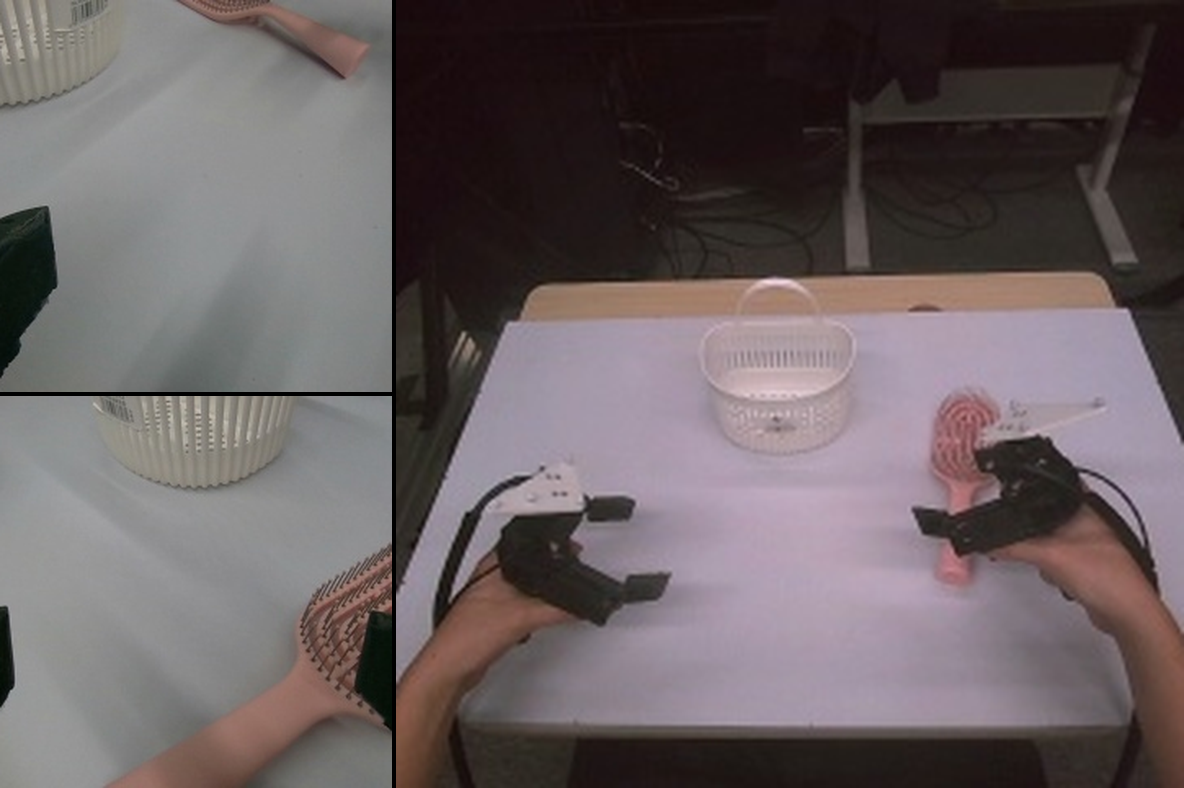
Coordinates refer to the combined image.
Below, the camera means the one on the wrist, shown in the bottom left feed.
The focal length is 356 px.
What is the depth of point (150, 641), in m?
0.187
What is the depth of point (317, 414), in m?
0.275
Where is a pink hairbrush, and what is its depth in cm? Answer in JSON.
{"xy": [325, 637], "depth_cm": 16.4}
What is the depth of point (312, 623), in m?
0.171
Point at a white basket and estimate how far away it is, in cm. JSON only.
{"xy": [193, 437], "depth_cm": 21.0}
